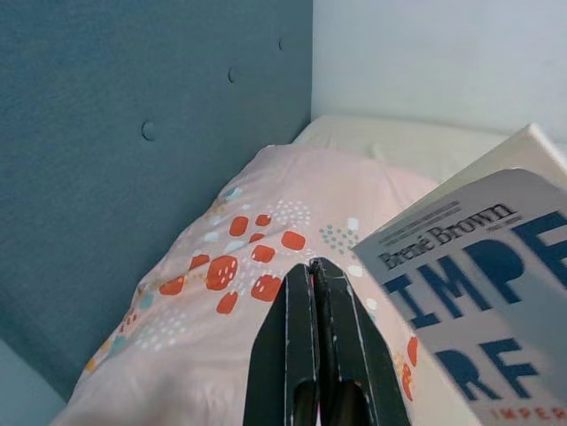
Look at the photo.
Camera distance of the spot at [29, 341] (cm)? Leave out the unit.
35
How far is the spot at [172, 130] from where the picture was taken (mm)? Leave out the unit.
468
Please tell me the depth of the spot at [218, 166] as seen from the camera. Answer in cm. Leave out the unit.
60
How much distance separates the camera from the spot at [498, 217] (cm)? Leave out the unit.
16
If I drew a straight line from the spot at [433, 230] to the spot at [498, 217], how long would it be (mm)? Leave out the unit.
34
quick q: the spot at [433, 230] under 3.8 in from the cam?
no
